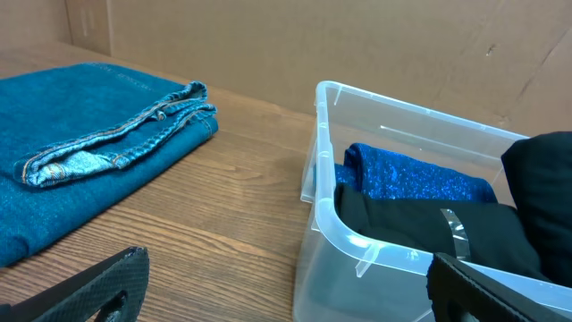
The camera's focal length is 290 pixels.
Operator: Determine which of the black garment at <537, 159> and the container at <360, 273> is closer to the gripper's fingertips and name it.
A. the container
B. the black garment
Robot: A
Operator: The container at <360, 273> stays put; to reach it, must the blue cloth at <102, 122> move farther from the camera or closer to it?
A. farther
B. closer
Robot: B
Operator: Looking at the image, is the blue cloth at <102, 122> to the left or to the right of the gripper's fingertips?
A. left
B. right
Robot: A
Operator: Which way does the container at <360, 273> have to go in the picture to reach the blue cloth at <102, 122>? Up or down?
A. down
B. up
Robot: B
